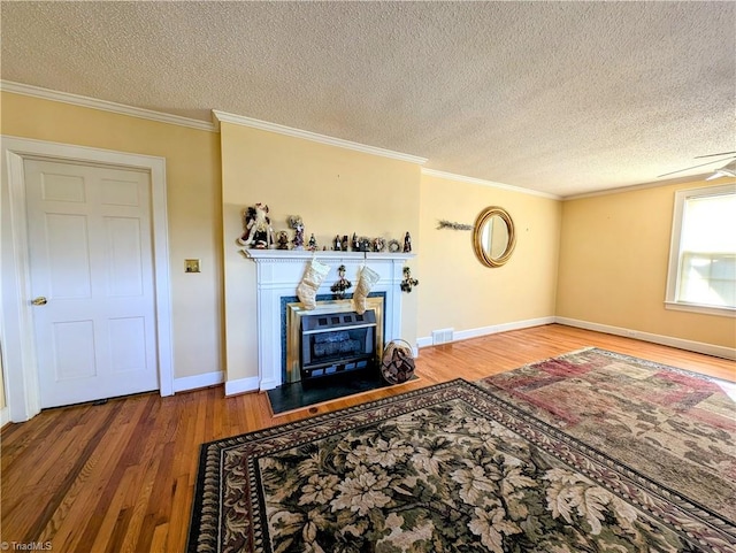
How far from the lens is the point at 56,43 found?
61.7 inches

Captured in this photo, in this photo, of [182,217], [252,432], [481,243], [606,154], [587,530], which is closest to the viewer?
[587,530]

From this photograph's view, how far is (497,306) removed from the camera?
4648mm

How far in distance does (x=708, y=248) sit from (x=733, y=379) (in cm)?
185

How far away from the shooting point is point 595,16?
1338mm

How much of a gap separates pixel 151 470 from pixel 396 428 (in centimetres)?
154

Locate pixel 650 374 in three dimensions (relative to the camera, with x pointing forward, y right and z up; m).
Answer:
(3.04, 3.10, -1.07)

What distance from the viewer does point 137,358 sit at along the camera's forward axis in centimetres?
243

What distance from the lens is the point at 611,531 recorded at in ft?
4.22

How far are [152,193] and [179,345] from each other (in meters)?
1.35

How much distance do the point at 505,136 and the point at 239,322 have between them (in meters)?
3.08

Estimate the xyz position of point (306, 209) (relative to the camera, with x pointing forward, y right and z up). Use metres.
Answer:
(2.76, -0.61, 0.67)

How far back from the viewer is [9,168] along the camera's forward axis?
1.97 m

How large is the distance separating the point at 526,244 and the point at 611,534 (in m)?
4.31

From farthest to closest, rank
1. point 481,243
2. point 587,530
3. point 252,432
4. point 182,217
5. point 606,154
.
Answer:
1. point 481,243
2. point 606,154
3. point 182,217
4. point 252,432
5. point 587,530

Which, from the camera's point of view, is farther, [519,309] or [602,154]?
[519,309]

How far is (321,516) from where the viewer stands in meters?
1.35

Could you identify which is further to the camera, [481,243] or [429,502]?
[481,243]

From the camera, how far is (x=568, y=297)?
5.23m

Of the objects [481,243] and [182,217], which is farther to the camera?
[481,243]

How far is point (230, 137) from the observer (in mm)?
2398

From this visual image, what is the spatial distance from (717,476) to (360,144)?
11.8 feet

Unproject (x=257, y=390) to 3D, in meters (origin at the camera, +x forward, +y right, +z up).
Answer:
(2.60, -1.04, -1.07)
